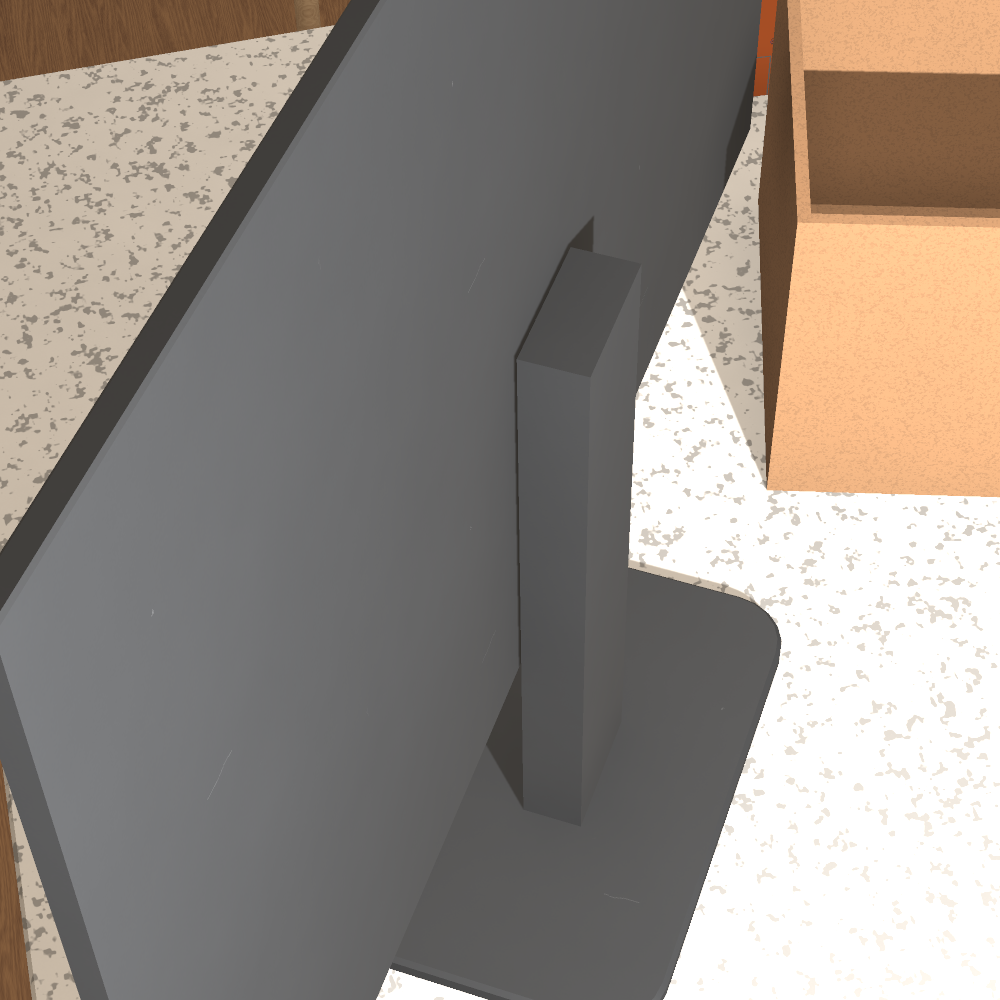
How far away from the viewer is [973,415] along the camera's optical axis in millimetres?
1009

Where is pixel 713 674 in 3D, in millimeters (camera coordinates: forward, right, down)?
(976, 92, 76)

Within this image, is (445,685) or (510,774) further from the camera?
(510,774)

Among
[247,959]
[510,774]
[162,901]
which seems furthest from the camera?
[510,774]

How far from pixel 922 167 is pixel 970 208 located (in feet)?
0.128

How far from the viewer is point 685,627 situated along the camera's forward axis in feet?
3.256

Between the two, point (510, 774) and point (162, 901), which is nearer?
point (162, 901)

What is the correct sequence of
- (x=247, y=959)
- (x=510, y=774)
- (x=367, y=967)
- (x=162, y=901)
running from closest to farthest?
1. (x=162, y=901)
2. (x=247, y=959)
3. (x=367, y=967)
4. (x=510, y=774)

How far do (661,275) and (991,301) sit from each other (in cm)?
14.2

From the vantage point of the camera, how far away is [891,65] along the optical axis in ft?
3.623

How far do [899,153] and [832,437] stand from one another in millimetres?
199

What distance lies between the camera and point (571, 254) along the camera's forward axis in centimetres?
75.7

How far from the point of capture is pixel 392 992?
892 mm

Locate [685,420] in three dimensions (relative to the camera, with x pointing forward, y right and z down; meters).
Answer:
(1.085, 0.089, -0.038)

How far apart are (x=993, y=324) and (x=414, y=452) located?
1.319 feet

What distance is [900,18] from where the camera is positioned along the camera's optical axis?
3.551 feet

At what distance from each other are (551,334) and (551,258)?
28 mm

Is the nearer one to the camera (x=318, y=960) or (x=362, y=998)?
(x=318, y=960)

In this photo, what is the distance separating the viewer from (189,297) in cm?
46.1

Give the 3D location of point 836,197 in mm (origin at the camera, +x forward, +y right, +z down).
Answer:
(1172, 175, -157)

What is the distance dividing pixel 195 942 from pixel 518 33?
267 mm

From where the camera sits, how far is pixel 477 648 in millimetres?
784

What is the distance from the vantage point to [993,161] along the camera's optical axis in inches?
45.19
